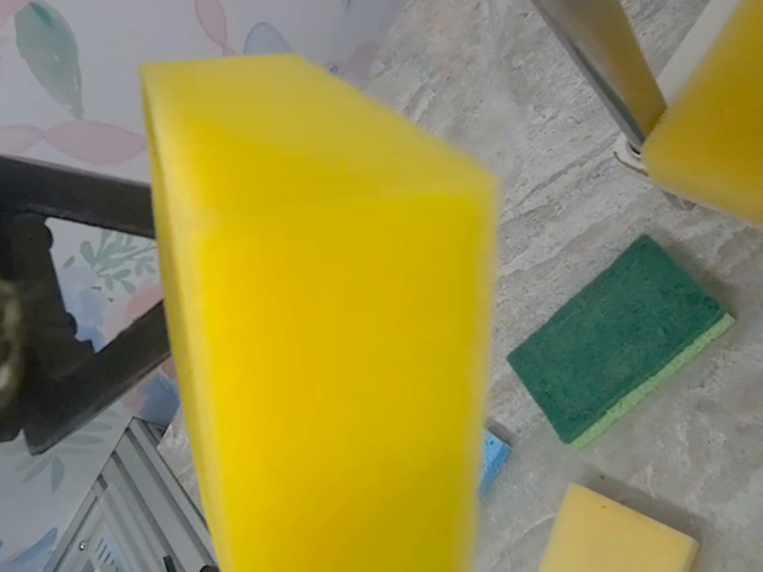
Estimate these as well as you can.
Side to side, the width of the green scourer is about 3 inches.
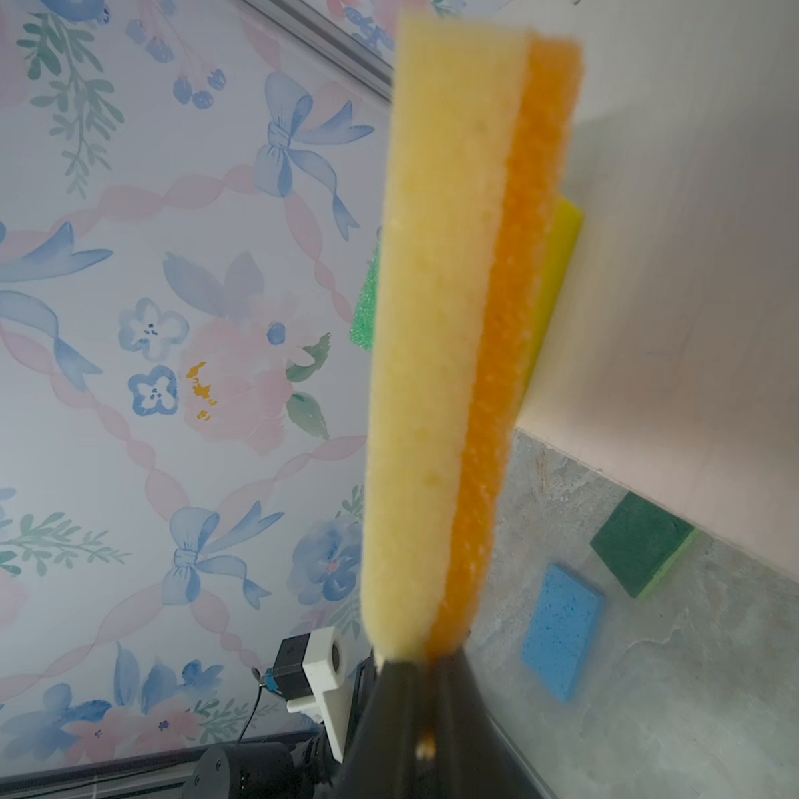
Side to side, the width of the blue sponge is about 3 inches.
